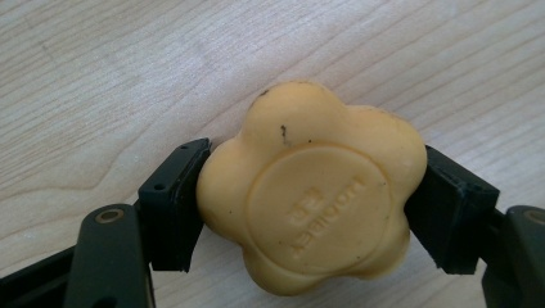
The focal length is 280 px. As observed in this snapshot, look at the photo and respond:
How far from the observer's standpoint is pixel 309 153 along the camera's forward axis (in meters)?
0.065

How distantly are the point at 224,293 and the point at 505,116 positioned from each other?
13.1 cm

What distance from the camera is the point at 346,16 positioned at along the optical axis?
0.319ft

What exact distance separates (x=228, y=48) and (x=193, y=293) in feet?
0.327

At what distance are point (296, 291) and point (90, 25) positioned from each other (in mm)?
112

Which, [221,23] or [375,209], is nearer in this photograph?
[375,209]

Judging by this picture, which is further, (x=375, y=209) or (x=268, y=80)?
(x=268, y=80)

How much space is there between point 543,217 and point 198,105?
0.102 m

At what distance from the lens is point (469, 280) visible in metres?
0.116

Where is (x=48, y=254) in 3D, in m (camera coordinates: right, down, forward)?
(-0.093, 0.042, 0.114)

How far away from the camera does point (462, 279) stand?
0.116 meters

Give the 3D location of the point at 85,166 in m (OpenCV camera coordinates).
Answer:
(-0.072, 0.005, 0.108)

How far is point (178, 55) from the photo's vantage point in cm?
10.0

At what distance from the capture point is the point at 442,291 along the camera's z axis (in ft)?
0.383

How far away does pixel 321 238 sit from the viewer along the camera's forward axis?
69mm

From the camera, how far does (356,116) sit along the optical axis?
6.9 centimetres
